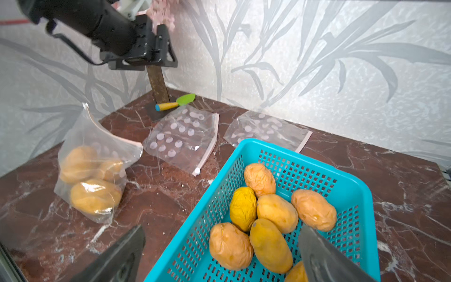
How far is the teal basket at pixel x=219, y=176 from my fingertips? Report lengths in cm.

22.5 centimeters from the fingertips.

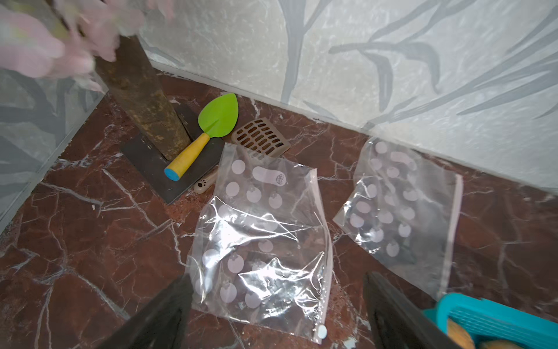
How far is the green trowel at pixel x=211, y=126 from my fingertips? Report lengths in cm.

34.4 centimeters from the fingertips.

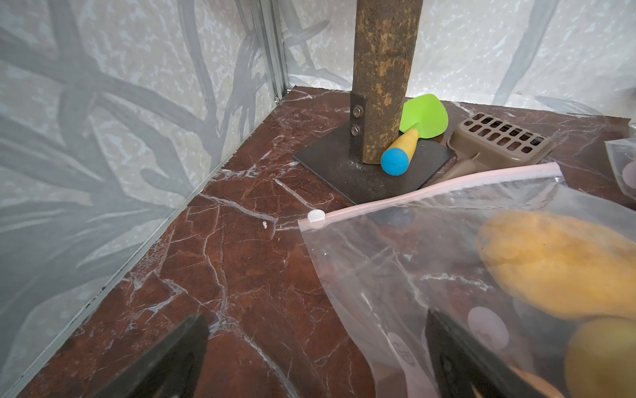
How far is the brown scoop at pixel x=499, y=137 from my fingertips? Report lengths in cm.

28.0 centimeters from the fingertips.

